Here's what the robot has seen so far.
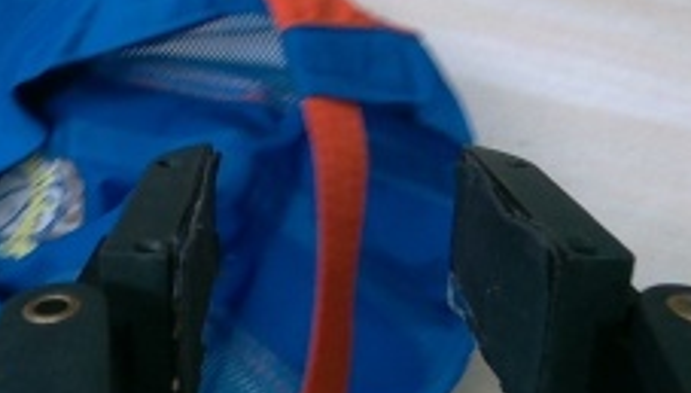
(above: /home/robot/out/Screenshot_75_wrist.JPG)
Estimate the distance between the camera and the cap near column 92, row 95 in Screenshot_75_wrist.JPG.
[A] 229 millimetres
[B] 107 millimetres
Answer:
A
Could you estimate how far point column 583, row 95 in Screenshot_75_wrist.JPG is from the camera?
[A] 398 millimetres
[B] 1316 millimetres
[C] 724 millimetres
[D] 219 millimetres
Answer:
D
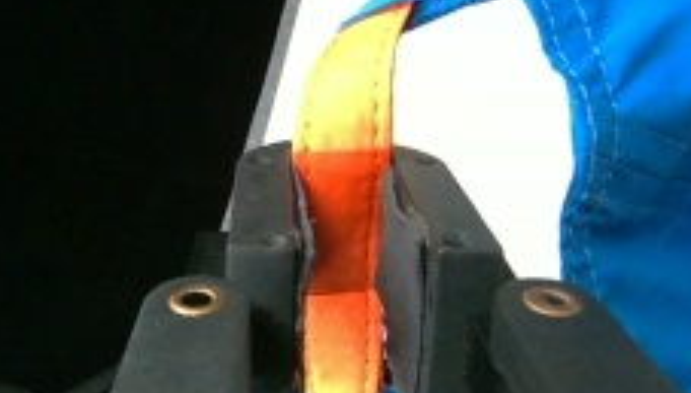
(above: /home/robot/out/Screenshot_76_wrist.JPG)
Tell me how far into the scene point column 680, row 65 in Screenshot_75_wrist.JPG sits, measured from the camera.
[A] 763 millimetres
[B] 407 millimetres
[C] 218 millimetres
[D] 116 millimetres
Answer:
C
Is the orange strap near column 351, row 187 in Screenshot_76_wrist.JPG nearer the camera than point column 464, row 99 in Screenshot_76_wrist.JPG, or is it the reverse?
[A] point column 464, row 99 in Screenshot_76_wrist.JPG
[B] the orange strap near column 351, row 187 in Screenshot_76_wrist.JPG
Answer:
B
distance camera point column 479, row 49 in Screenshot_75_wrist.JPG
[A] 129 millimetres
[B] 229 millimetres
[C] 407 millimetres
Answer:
B
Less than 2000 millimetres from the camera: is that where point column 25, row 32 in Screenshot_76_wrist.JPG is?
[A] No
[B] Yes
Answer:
B
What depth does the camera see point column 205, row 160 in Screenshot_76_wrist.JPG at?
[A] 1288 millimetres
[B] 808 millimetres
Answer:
A
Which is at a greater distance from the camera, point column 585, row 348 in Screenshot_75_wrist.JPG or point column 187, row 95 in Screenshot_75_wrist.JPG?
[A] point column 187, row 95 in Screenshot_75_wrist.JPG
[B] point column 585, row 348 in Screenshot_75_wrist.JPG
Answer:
A
